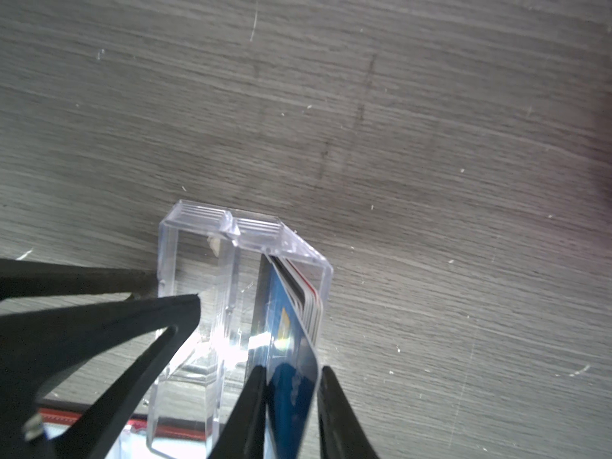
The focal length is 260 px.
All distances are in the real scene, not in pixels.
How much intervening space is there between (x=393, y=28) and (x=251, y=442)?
0.542 feet

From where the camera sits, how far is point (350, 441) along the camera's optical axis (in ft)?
0.199

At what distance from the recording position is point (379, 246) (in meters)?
0.144

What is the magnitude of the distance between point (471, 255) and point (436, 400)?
8.7cm

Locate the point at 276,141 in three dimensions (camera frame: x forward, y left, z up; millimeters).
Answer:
(136, 16, 43)

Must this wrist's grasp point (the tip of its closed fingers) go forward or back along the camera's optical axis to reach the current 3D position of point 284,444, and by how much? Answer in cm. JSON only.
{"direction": "back", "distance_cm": 1.7}

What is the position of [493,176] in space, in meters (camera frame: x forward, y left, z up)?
(0.138, -0.097, 0.026)

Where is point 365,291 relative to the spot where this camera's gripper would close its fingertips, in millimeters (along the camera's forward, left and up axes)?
(55, -38, 18)

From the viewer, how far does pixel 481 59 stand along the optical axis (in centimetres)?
13.0

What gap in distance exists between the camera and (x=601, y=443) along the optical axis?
163 millimetres

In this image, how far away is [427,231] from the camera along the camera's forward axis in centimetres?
14.3

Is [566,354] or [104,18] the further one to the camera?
[566,354]

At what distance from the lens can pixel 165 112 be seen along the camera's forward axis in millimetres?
133

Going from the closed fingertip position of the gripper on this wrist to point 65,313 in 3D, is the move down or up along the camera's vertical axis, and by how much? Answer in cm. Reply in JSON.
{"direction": "up", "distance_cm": 2.8}

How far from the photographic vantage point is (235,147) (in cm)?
13.6

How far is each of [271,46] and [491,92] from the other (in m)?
0.112

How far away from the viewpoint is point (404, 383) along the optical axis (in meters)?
0.158

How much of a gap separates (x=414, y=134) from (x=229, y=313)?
0.136 m

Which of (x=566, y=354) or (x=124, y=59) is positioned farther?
(x=566, y=354)

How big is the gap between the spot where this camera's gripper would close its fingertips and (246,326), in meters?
0.062

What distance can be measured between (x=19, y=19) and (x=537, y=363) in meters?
0.332

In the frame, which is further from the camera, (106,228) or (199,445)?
(199,445)

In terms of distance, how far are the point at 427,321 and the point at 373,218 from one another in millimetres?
65

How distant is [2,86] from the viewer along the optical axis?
131mm

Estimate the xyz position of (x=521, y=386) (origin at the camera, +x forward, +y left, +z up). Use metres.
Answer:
(0.157, -0.128, -0.088)
